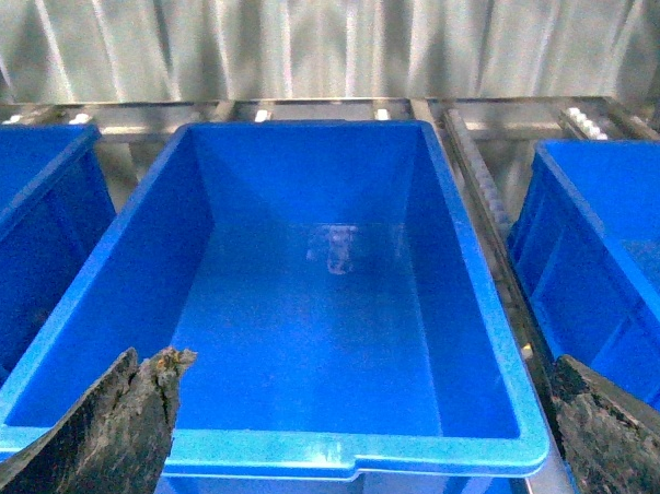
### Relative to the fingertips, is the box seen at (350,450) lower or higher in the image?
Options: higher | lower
lower

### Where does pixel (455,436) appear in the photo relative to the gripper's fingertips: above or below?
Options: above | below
below

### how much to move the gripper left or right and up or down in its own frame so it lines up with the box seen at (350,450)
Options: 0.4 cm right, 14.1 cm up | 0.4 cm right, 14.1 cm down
0.4 cm right, 14.1 cm down

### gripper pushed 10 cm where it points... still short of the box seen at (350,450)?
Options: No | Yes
No

